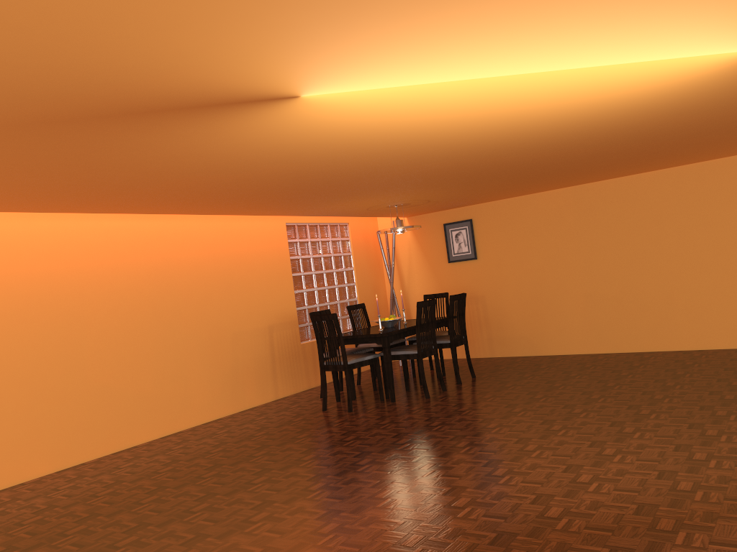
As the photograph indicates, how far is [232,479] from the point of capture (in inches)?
143

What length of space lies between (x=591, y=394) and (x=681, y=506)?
2.17m

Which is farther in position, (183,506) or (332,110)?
(183,506)

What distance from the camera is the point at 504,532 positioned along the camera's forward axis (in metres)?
2.45

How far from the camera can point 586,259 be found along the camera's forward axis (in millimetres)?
6440

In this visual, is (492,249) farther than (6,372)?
Yes

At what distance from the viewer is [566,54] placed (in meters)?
2.19

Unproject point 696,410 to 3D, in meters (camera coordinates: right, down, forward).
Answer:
(1.97, 0.81, 3.84)

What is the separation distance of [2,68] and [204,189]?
2233 millimetres

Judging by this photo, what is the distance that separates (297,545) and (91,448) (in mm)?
2624

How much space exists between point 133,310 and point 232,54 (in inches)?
141

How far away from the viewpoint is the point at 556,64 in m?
2.29

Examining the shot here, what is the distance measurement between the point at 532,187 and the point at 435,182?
5.44 feet

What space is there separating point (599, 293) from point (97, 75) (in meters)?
5.56

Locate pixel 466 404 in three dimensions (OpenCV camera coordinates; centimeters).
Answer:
(74, 98, 485)

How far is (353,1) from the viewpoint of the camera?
1.56 m

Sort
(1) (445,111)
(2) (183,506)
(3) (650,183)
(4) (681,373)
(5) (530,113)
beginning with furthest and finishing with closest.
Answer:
(3) (650,183) → (4) (681,373) → (2) (183,506) → (5) (530,113) → (1) (445,111)

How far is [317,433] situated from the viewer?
177 inches

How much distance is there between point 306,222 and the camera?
6764 mm

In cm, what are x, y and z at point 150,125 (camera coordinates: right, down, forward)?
(-82, -57, 241)

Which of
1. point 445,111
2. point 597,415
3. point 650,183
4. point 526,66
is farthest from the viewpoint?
point 650,183

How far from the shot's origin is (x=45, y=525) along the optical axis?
325 cm
